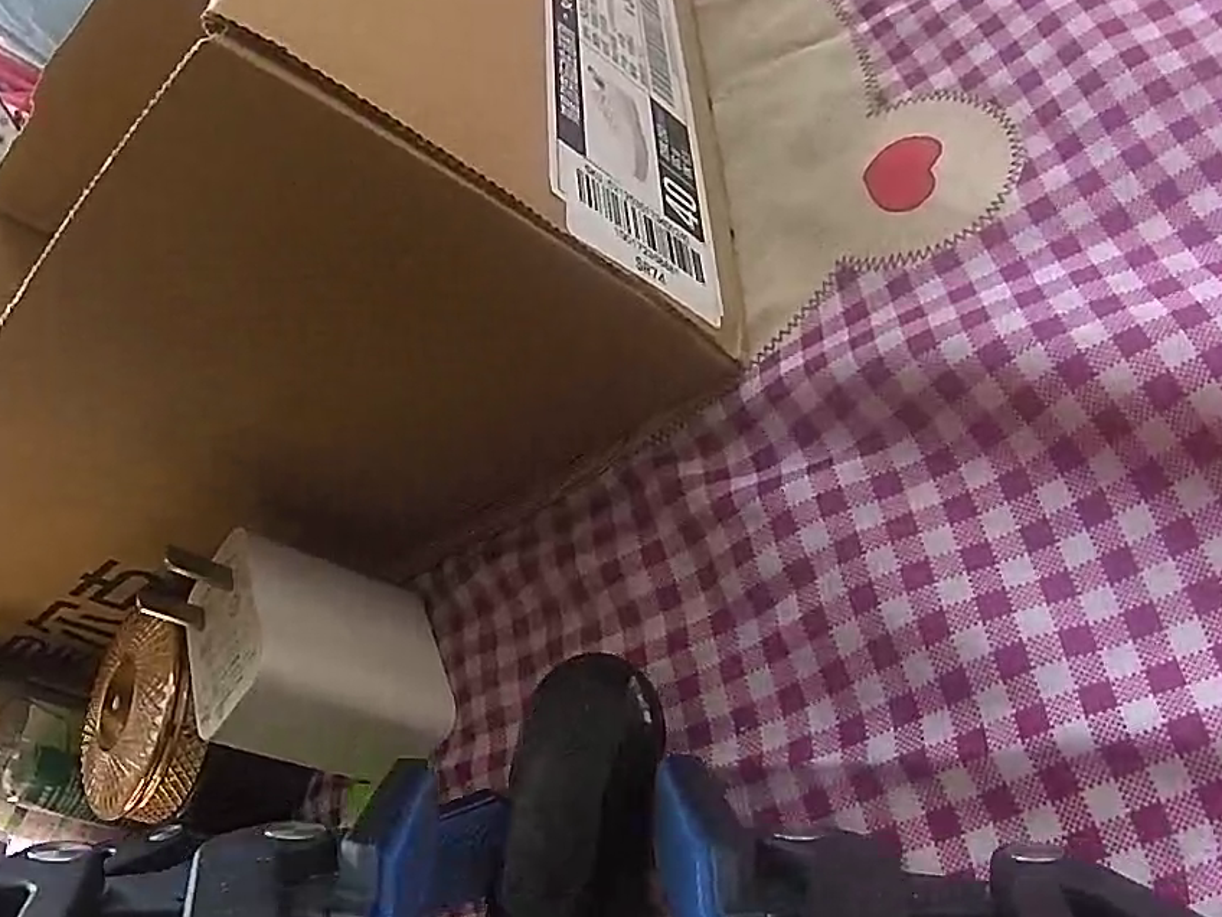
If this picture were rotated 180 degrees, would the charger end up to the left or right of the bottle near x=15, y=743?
Left.
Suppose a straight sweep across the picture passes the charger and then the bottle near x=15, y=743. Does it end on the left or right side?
Left.
